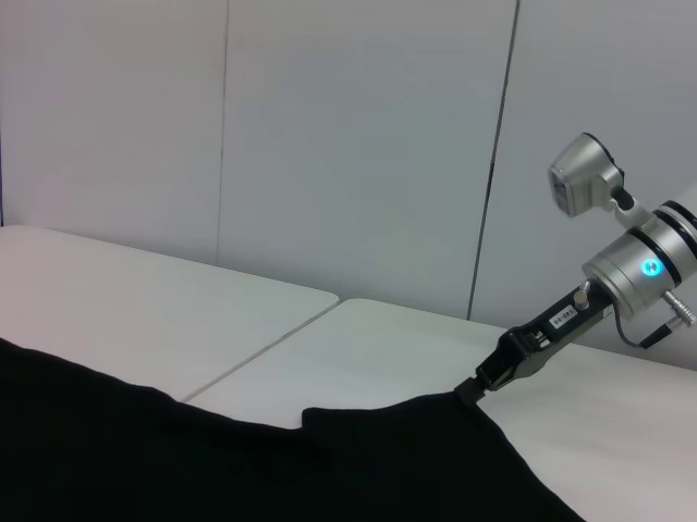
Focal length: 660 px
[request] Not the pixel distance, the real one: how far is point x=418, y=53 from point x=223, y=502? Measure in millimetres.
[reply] 591 mm
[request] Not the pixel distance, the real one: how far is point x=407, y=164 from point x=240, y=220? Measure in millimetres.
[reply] 258 mm
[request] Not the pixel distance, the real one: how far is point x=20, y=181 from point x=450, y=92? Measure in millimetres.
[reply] 685 mm
